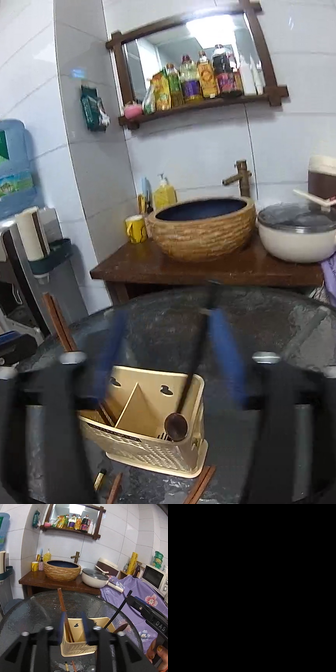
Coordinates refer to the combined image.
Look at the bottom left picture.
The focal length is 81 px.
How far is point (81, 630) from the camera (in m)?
0.229
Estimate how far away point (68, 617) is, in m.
0.400
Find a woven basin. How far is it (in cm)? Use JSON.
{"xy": [62, 571], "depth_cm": 64.8}
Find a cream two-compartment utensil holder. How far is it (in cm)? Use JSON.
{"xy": [79, 647], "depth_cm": 16.3}
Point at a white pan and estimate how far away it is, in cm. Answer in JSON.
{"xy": [94, 580], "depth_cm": 69.3}
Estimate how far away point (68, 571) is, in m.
0.665
